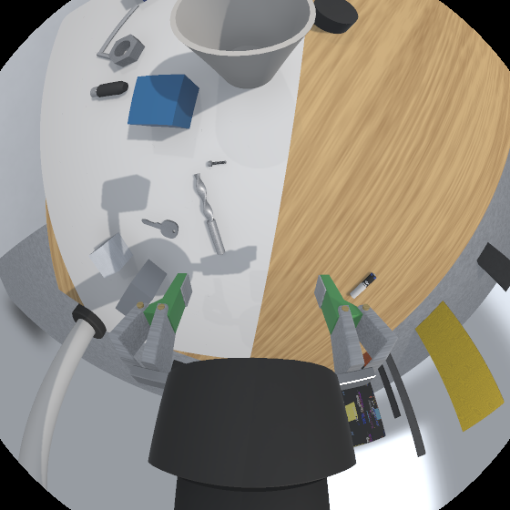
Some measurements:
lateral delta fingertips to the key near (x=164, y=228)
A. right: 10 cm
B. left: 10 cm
B.

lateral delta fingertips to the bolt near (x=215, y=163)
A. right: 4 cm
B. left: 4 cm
B.

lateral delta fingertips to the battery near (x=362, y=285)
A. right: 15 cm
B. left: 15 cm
A.

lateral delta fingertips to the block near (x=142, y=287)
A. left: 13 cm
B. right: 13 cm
A.

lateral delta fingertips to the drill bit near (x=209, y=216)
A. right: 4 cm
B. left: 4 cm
B.

